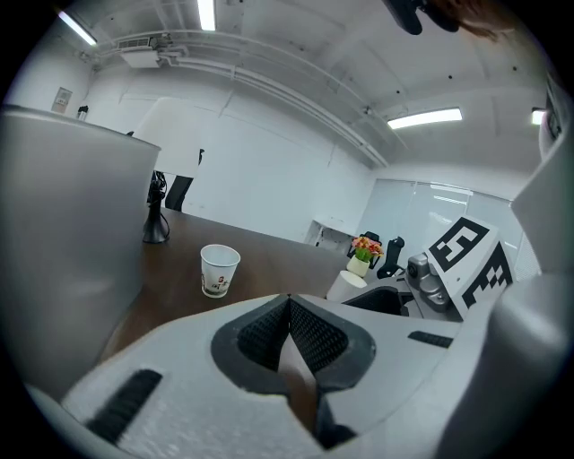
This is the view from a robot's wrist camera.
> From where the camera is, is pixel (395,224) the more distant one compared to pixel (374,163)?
No.
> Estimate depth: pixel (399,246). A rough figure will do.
7 feet.
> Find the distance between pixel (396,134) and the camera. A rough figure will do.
6 feet.
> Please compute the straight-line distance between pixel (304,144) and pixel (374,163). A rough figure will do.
7 feet.
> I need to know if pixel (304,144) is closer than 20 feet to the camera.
Yes.
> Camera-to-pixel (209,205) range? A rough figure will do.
8 feet.
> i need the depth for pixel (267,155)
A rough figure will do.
8 feet.
